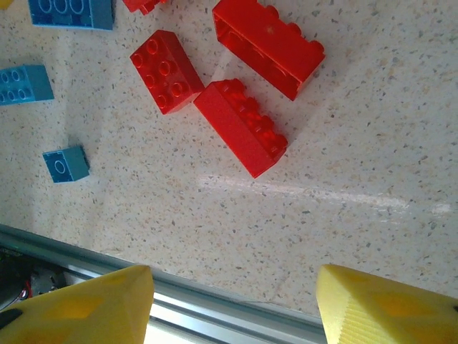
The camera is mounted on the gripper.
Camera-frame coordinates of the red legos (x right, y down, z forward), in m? [0.010, -0.030, 0.172]
